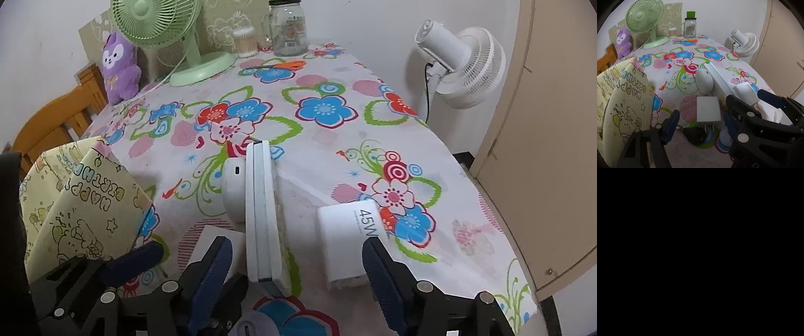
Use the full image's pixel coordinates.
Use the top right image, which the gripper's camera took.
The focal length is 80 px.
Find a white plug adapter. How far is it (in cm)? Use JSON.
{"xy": [708, 110], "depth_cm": 12.3}
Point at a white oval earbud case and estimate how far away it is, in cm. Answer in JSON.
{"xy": [704, 81], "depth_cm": 14.2}
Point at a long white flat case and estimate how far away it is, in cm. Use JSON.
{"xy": [720, 79], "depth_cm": 14.2}
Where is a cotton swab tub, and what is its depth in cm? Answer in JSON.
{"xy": [672, 33], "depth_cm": 39.5}
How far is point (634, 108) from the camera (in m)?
0.074
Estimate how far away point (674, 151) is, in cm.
9.5
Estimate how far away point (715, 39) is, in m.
0.629
